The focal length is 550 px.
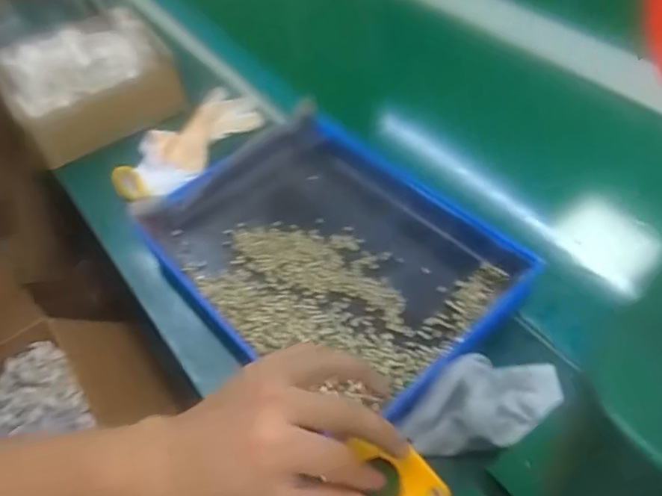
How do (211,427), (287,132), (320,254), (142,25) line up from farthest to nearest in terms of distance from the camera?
(142,25)
(287,132)
(320,254)
(211,427)

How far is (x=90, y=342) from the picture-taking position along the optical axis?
3.601 ft

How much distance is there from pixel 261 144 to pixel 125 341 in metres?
0.67

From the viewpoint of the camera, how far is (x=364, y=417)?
1.061 ft

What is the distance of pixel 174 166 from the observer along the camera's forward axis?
667mm

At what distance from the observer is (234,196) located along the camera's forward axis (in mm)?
610

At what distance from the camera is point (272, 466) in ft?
0.99

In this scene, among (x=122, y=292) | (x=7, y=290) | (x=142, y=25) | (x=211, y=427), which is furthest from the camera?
(x=122, y=292)

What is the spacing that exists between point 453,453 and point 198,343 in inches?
9.27

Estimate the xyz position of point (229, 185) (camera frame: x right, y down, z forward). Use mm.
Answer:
(-113, -69, 611)

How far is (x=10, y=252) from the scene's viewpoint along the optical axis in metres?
1.96

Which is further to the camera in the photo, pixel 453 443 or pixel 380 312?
pixel 380 312

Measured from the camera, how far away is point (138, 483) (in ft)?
1.11

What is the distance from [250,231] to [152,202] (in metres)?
0.10

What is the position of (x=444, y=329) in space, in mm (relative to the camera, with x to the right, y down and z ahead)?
(97, 70, 471)

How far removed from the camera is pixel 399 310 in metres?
0.49

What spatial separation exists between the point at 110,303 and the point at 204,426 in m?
1.05

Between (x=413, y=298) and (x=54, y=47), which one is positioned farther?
(x=54, y=47)

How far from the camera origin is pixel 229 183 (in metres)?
0.61

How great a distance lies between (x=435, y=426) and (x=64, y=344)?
35.25 inches

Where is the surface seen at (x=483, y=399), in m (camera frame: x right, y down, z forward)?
(0.109, 0.109, 0.394)

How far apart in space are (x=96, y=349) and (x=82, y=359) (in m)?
0.03

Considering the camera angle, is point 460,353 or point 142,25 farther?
point 142,25
